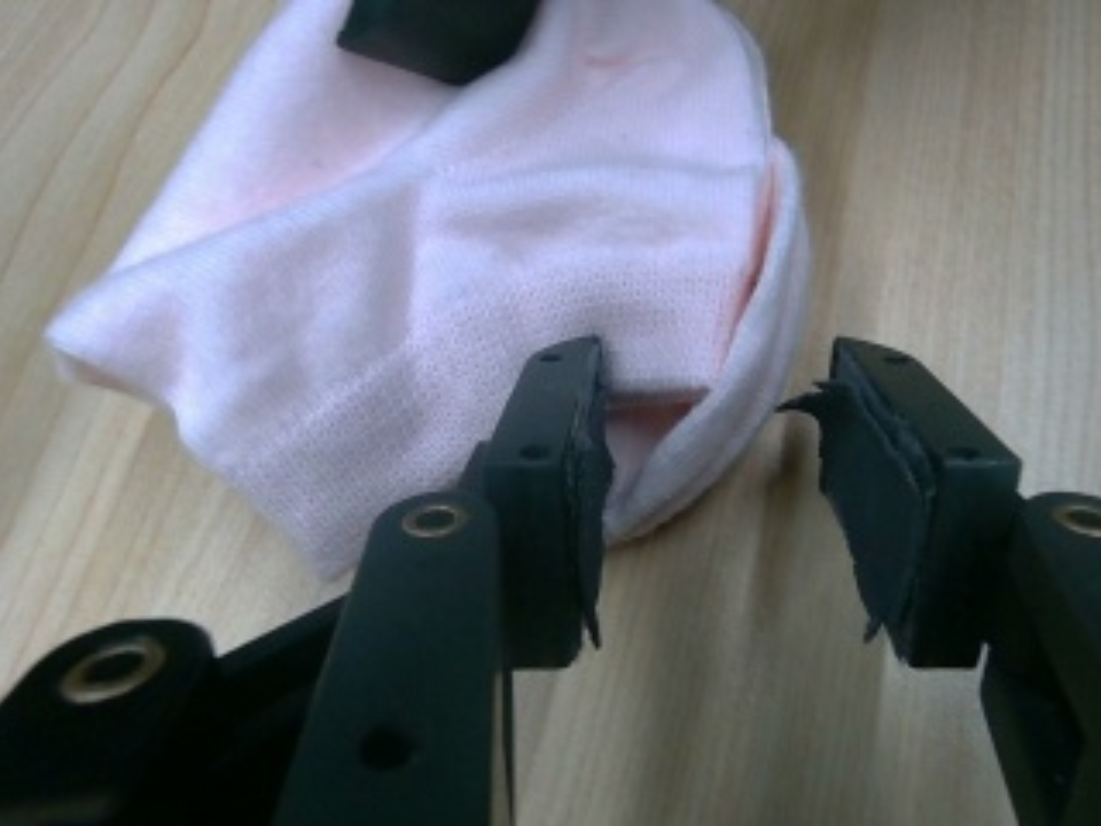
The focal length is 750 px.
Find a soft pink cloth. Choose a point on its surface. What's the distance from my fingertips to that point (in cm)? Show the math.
Where the fingertips would meet: at (727, 426), depth ≈ 11.2 cm
Soft pink cloth: at (404, 228), depth ≈ 9.0 cm
Forward = object depth - fingertip depth = 9.0 - 11.2 = -2.2 cm
Right of the fingertips ≈ -4.1 cm
Down from the fingertips ≈ -2.4 cm
Straight-line distance = √(forward² + right² + down²) = √((-2.2)² + (-4.1)² + (-2.4)²) = 5.2 cm
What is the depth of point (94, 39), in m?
0.169
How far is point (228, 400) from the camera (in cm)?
8.5
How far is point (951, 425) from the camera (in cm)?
7.4
